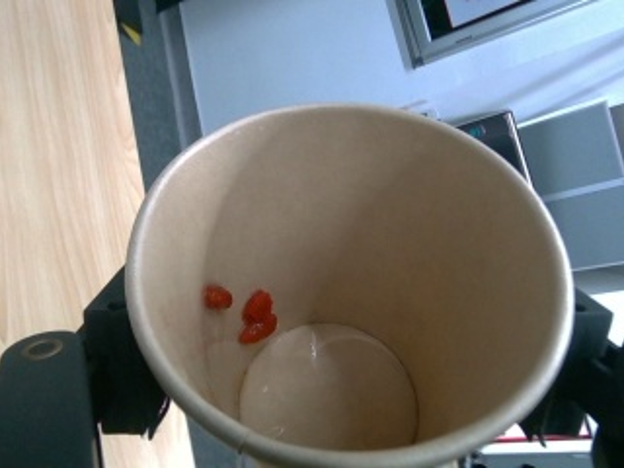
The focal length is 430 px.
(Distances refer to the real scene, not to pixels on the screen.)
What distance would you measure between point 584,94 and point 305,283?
1.969m

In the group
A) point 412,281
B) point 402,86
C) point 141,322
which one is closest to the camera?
point 141,322

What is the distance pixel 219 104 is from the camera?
1.636m

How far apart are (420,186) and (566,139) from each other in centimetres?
208.3

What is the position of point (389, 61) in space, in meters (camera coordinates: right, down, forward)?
(0.252, -0.571, 1.417)

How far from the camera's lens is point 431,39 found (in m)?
1.370

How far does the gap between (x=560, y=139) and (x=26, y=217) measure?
203.8 centimetres

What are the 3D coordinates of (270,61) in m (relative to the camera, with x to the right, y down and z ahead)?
(-0.157, -0.639, 1.558)

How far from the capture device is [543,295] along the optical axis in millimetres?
73

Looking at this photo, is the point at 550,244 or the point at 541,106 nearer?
the point at 550,244

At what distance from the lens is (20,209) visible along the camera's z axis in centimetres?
34.0

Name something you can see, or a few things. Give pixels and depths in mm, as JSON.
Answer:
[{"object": "cup", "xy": [351, 283], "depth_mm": 139}]

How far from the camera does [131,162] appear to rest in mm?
482

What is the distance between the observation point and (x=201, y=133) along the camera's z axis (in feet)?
5.440

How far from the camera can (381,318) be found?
14.1 centimetres

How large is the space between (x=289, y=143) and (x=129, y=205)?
1.364ft

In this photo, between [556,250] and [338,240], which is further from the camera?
[338,240]

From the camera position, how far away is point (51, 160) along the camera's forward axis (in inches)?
14.93
